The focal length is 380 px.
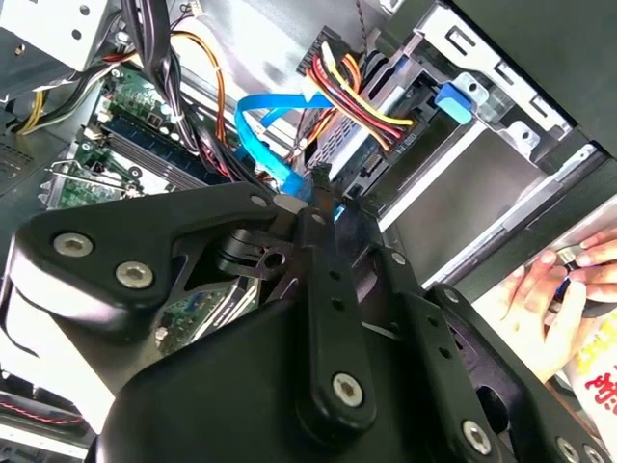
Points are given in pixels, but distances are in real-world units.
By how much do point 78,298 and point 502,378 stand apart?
0.10 m

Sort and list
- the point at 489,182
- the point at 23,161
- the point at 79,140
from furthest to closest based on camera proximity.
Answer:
the point at 79,140, the point at 23,161, the point at 489,182

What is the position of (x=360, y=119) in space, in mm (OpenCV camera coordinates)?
(24, -49, 171)

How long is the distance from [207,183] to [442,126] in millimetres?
205

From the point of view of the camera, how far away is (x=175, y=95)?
0.768 ft

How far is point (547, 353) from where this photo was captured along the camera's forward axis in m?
0.41

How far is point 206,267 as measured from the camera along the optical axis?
0.11 meters

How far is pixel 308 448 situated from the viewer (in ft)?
0.20

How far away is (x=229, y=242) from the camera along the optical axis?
0.11 m

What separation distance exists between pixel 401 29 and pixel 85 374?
0.14 m

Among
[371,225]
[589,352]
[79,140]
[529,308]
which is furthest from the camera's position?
[589,352]

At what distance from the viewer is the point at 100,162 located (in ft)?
1.09

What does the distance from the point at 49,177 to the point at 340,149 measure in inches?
10.04

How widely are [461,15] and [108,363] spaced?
0.15m

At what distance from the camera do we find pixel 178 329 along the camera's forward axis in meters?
0.43

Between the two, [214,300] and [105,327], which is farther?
[214,300]

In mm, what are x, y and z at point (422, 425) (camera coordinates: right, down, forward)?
(22, 37, 72)

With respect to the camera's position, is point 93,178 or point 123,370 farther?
point 93,178

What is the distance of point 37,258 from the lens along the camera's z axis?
0.207ft

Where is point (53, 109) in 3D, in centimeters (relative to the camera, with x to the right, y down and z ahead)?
(-20.5, -9.7, 30.6)

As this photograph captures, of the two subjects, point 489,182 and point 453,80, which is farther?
point 489,182

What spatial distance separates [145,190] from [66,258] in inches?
11.99

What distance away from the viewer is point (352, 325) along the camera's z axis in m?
0.08
